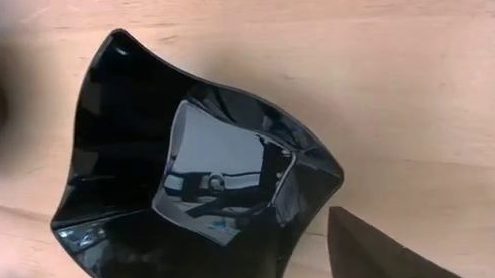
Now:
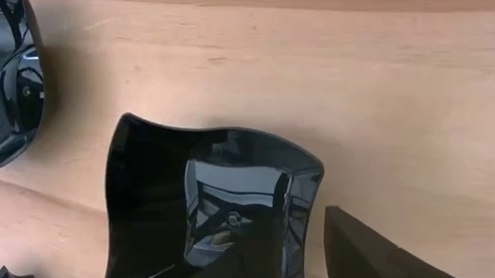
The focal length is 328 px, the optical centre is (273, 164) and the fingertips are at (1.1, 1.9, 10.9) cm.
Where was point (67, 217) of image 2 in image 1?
[40, 229]
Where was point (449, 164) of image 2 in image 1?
[438, 126]
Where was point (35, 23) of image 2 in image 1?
out of view
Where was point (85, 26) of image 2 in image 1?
[20, 19]
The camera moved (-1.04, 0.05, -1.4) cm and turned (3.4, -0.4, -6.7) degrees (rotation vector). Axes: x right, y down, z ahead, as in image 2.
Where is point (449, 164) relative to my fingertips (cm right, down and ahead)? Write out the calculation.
Match in image 1: (438, 126)
Lens distortion: small
With the camera's turn undone = (438, 126) rotated by (-3.4, 0.4, 6.7) degrees = (442, 165)
Shift in x = 442 - 449 = -7 px, too small to triangulate
Depth by eye ≈ 11.9 cm
Right of the camera = (x - centre x) · depth / focal length = (449 - 273) · 11.9 / 328 = 6.4 cm
Down from the camera = (y - centre y) · depth / focal length = (164 - 164) · 11.9 / 328 = 0.0 cm
From the fingertips = (right, down, depth) - fingertips = (6.4, 0.0, 11.9) - (1.1, 1.9, 10.9) = (5.3, -1.9, 1.0) cm
Would the fingertips close on that exact spot? no
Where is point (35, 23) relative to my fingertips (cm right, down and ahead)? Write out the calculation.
Match in image 1: out of view, so can't triangulate
Depth by eye ≈ 16.4 cm
Right of the camera ≈ -12.0 cm
Down from the camera ≈ -7.2 cm
From the fingertips = (right, down, depth) - fingertips = (-12.0, -7.2, 16.4) - (1.1, 1.9, 10.9) = (-13.1, -9.1, 5.5) cm
Would the fingertips close on that exact spot? no
